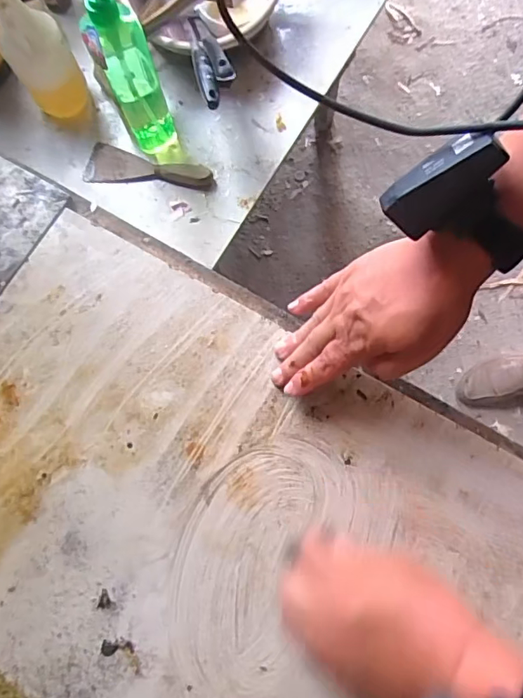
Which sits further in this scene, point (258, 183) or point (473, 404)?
point (473, 404)

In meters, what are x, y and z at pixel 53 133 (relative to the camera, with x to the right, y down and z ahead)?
(-0.332, -0.344, 0.778)

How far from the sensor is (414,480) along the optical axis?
40.6 centimetres

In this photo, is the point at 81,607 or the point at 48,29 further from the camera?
the point at 48,29

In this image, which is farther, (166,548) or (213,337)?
(213,337)

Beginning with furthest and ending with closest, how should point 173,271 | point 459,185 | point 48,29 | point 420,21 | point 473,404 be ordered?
1. point 420,21
2. point 473,404
3. point 48,29
4. point 173,271
5. point 459,185

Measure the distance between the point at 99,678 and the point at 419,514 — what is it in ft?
0.910

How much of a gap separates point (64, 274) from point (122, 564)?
26.1 cm

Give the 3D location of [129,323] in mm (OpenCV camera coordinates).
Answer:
(-120, -23, 447)

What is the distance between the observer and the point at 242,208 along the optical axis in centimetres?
72.1

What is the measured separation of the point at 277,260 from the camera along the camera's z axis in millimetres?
1190

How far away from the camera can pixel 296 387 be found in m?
0.404

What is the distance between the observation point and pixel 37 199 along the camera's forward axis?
0.478 meters

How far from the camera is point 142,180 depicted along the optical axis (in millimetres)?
742

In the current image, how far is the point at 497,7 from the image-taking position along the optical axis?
125.2 cm

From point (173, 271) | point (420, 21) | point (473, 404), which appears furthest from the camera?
point (420, 21)

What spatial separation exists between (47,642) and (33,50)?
2.293 ft

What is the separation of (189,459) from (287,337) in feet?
0.440

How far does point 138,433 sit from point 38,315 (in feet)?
0.477

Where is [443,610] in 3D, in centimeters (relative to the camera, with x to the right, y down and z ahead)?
(10.9, 15.6, 29.7)

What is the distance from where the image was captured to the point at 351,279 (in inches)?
14.60

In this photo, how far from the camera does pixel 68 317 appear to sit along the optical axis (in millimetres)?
449

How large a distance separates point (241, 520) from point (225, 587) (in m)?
0.051
